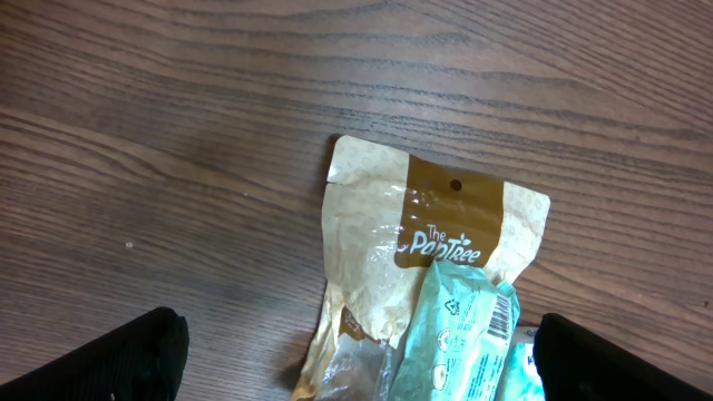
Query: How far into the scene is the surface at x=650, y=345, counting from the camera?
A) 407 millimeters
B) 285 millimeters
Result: B)
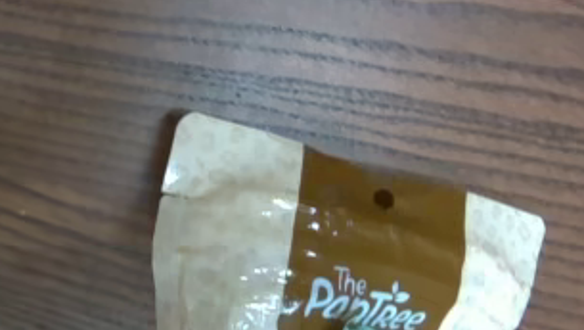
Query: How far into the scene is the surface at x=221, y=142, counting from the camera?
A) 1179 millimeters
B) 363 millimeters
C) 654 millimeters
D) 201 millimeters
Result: D)
